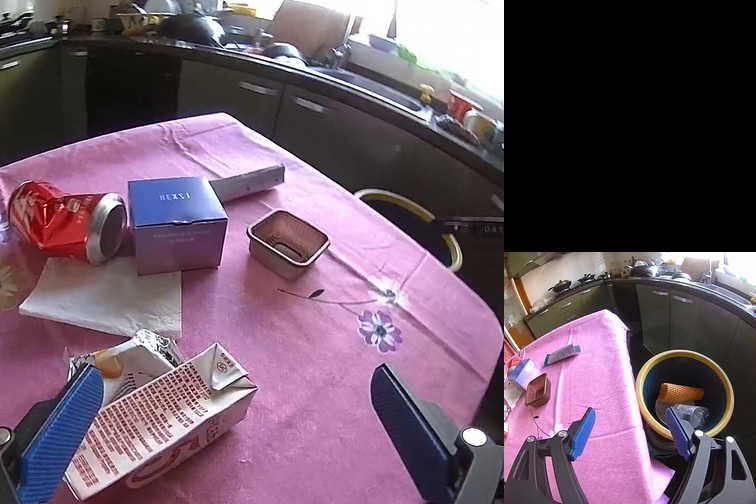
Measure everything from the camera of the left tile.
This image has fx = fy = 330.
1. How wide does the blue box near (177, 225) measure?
3.1 inches
